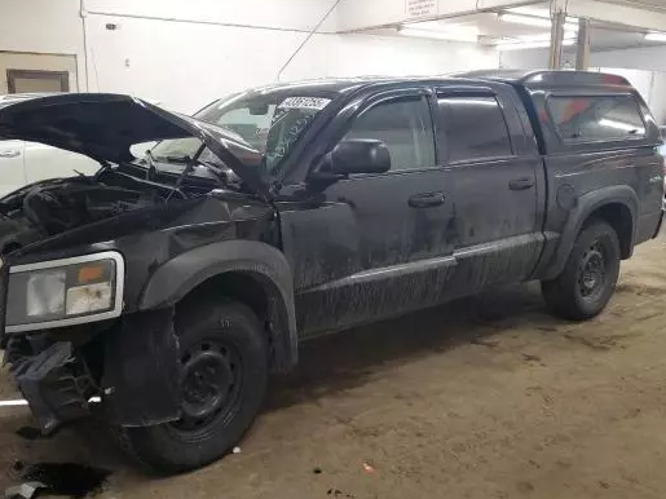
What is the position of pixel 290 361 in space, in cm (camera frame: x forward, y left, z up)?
(314, 21, -54)

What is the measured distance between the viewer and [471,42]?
17.6m

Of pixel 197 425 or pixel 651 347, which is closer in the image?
pixel 197 425

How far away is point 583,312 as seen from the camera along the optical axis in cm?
502

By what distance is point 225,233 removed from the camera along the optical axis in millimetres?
2879

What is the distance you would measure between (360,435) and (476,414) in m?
0.69

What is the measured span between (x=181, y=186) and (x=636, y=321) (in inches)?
149

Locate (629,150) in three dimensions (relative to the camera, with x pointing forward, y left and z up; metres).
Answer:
(5.13, -2.31, 0.77)

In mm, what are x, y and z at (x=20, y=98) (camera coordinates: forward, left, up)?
(2648, 1295, 623)

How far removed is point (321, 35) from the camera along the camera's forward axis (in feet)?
47.0

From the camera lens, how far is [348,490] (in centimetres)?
277

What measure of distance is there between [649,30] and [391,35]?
573 cm

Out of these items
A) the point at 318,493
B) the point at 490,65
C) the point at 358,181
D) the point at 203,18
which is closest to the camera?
the point at 318,493

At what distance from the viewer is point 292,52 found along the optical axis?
13.9 metres

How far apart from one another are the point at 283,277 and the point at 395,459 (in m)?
1.00

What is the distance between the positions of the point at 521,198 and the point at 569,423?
4.98 feet

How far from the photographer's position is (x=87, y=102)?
249 centimetres

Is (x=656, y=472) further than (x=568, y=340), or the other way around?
(x=568, y=340)

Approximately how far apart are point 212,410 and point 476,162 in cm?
218

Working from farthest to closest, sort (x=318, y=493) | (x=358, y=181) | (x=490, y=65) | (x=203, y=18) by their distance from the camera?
1. (x=490, y=65)
2. (x=203, y=18)
3. (x=358, y=181)
4. (x=318, y=493)

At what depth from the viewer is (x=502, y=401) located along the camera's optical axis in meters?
3.67

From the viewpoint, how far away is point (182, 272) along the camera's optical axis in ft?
8.71

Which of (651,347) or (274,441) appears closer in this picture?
(274,441)
